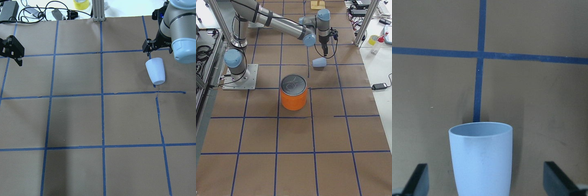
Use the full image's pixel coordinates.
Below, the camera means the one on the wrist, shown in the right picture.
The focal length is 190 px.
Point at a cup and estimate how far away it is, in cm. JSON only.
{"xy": [481, 159], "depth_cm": 20.3}
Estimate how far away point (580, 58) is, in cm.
28.3
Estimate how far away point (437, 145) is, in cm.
27.3
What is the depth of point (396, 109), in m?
0.273
